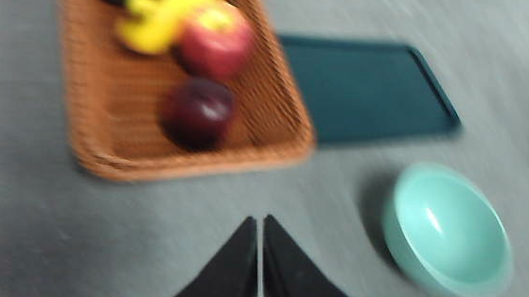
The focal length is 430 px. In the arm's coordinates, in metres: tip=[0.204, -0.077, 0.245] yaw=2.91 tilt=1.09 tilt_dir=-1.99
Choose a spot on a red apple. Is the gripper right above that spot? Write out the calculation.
Red apple: at (217, 39)
Going straight down, the gripper lands: below the picture
Gap right in the picture ≈ 0.005 m
Gap up in the picture ≈ 0.256 m
Picture right, in the arm's axes = (cos(yaw), sin(yaw)) = (cos(2.91), sin(2.91)) = (-0.973, 0.230)
Picture up, in the arm's axes = (-sin(yaw), cos(yaw)) = (-0.230, -0.973)
Move = gap right · picture right + gap up · picture up = 0.005 · (-0.973, 0.230) + 0.256 · (-0.230, -0.973) = (-0.064, -0.248) m
Goal = tip + move = (0.204, -0.077) + (-0.064, -0.248) = (0.140, -0.325) m
Length of the move = √((-0.064)² + (-0.248)²) = 0.256 m
Lined up (within 0.02 m)? 0.256 ≥ 0.02, so no
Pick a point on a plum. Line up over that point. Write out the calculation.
Plum: at (198, 111)
Going straight down, the gripper lands: below the picture
Gap right in the picture ≈ -0.001 m
Gap up in the picture ≈ 0.180 m
Picture right, in the arm's axes = (cos(yaw), sin(yaw)) = (cos(2.91), sin(2.91)) = (-0.973, 0.230)
Picture up, in the arm's axes = (-sin(yaw), cos(yaw)) = (-0.230, -0.973)
Move = gap right · picture right + gap up · picture up = -0.001 · (-0.973, 0.230) + 0.180 · (-0.230, -0.973) = (-0.040, -0.175) m
Goal = tip + move = (0.204, -0.077) + (-0.040, -0.175) = (0.164, -0.252) m
Length of the move = √((-0.040)² + (-0.175)²) = 0.180 m
Already lined up (within 0.02 m)? 0.180 ≥ 0.02, so no
